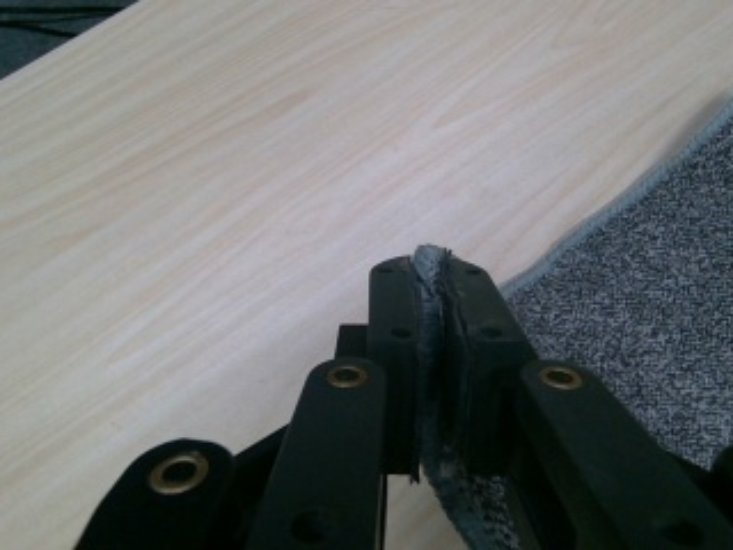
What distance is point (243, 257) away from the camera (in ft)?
0.73

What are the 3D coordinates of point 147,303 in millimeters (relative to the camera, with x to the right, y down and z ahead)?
(-96, 13, 222)

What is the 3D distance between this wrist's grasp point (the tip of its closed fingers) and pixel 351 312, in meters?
0.10

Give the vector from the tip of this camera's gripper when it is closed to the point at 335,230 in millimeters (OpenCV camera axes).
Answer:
(-27, -27, 109)

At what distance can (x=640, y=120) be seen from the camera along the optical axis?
0.727 feet

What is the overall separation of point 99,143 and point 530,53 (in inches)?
8.64

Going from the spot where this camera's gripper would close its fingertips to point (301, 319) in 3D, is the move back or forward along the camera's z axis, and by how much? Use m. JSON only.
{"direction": "forward", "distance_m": 0.097}

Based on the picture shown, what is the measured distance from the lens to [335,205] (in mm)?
226

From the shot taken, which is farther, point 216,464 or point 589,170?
point 589,170

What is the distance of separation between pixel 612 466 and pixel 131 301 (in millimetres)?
214

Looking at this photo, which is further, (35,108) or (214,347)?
(35,108)

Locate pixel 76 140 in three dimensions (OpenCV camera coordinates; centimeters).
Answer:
(-14.7, -6.8, 25.7)

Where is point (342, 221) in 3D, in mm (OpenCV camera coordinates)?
(-11, -24, 223)

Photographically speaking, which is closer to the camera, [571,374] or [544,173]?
[571,374]

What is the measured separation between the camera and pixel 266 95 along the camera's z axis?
251mm

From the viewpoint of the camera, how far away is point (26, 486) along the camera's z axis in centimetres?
20.3

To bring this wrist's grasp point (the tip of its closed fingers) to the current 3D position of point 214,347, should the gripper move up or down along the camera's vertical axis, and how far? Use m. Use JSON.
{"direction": "down", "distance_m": 0.023}

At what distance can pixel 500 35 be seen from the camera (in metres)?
0.25

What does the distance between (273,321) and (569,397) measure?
15.9 cm

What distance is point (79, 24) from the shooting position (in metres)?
1.16

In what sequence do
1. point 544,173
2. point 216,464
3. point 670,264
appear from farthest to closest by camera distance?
point 544,173 → point 670,264 → point 216,464

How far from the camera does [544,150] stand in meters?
0.22

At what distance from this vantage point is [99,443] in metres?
0.20

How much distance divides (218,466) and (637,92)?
0.803 ft

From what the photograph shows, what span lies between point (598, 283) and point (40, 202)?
0.26 metres

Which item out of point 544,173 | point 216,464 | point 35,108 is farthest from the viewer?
point 35,108

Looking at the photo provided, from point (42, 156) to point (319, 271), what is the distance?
16.1 cm
